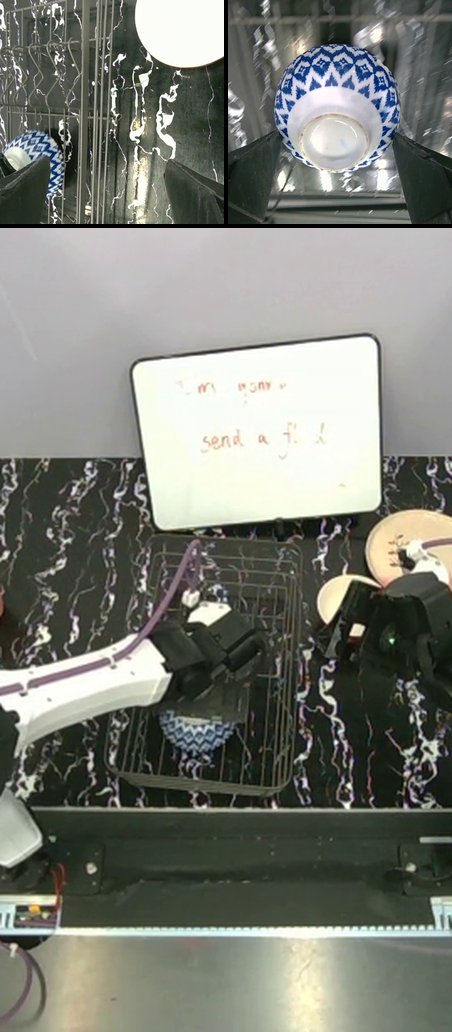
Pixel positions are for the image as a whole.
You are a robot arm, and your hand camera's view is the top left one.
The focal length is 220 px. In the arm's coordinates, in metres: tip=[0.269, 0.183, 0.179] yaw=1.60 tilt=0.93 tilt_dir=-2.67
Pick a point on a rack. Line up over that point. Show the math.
Rack: at (89, 110)
Where the gripper would land: (169, 142)
Error right in the image: about -0.124 m
Error up in the image: about 0.048 m
Image right, in the arm's axes = (cos(yaw), sin(yaw)) = (cos(1.60), sin(1.60)) = (-0.029, 1.000)
Image up, in the arm's axes = (-sin(yaw), cos(yaw)) = (-1.000, -0.029)
Move = error right * image right + error up * image up = -0.124 * (-0.029, 1.000) + 0.048 * (-1.000, -0.029) = (-0.044, -0.125) m
Target = tip + move = (0.269, 0.183) + (-0.044, -0.125) = (0.225, 0.058) m
Length of the move = sqrt((-0.044)^2 + (-0.125)^2) = 0.133 m
Already lined up (within 0.02 m)? 0.133 >= 0.02, so no
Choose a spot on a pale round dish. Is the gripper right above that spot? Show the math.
Pale round dish: at (197, 27)
Where the gripper would land: (169, 142)
Error right in the image: about 0.042 m
Error up in the image: about 0.117 m
Image right, in the arm's axes = (cos(yaw), sin(yaw)) = (cos(1.60), sin(1.60)) = (-0.029, 1.000)
Image up, in the arm's axes = (-sin(yaw), cos(yaw)) = (-1.000, -0.029)
Move = error right * image right + error up * image up = 0.042 * (-0.029, 1.000) + 0.117 * (-1.000, -0.029) = (-0.118, 0.039) m
Target = tip + move = (0.269, 0.183) + (-0.118, 0.039) = (0.151, 0.222) m
Length of the move = sqrt((-0.118)^2 + 0.039^2) = 0.124 m
Lined up (within 0.02 m)? 0.124 >= 0.02, so no
